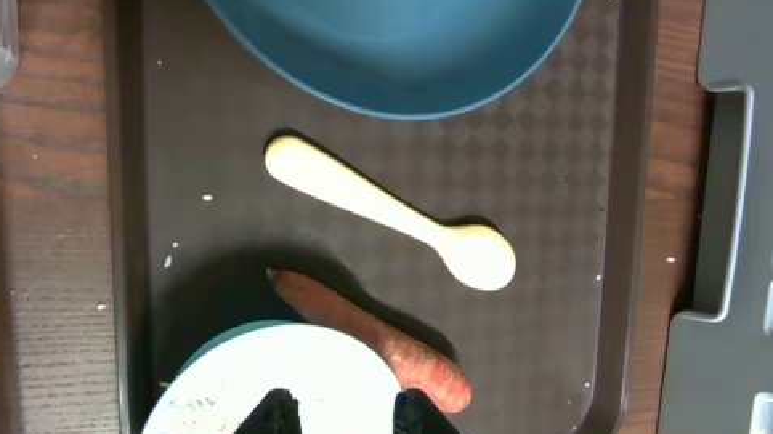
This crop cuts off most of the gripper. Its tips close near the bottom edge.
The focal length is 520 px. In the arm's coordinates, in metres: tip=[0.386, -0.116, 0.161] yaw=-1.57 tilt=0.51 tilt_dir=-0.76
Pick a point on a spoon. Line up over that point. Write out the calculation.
Spoon: pixel (470, 245)
Spot straight below the gripper: (214, 270)
Offset right in the image ≈ 0.137 m
Offset up in the image ≈ 0.008 m
Image right, in the arm's axes = (cos(yaw), sin(yaw)) = (cos(-1.57), sin(-1.57)) = (0.001, -1.000)
Image up, in the arm's axes = (-sin(yaw), cos(yaw)) = (1.000, 0.001)
Move = offset right * image right + offset up * image up = 0.137 * (0.001, -1.000) + 0.008 * (1.000, 0.001) = (0.008, -0.137) m
New position = tip + move = (0.386, -0.116) + (0.008, -0.137) = (0.394, -0.253) m
Distance to move = sqrt(0.008^2 + (-0.137)^2) = 0.137 m
Already lined up (within 0.02 m)? 0.137 >= 0.02, so no
